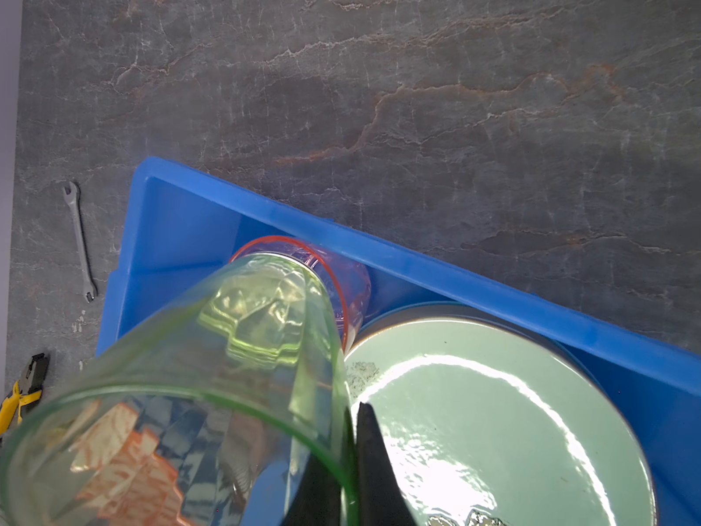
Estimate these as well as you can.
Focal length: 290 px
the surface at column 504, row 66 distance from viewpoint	8 inches
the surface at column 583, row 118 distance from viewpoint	7 inches
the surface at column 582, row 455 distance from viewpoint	7 inches
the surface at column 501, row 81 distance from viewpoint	8 inches
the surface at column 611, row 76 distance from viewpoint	7 inches
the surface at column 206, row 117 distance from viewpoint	11 inches
